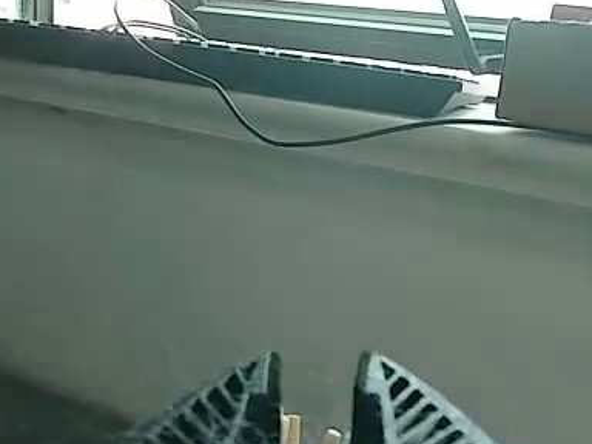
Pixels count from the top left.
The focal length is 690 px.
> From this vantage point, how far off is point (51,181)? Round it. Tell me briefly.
Point (51,181) appears at a camera distance of 56 cm.
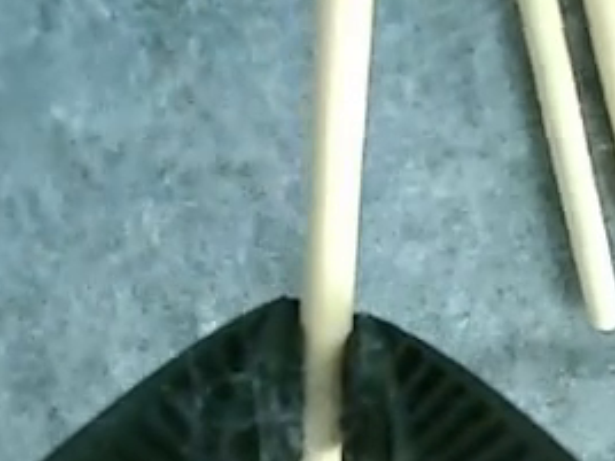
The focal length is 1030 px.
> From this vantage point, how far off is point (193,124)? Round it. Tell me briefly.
Point (193,124) appears at a camera distance of 16 cm.
